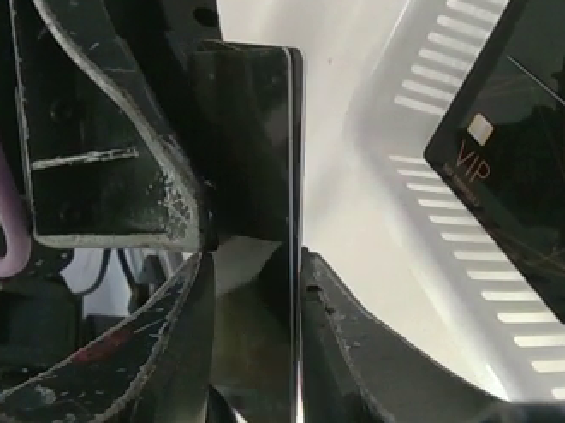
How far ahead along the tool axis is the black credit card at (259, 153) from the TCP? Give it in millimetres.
11 mm
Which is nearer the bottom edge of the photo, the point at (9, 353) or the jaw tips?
the point at (9, 353)
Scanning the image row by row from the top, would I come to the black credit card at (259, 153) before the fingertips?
yes
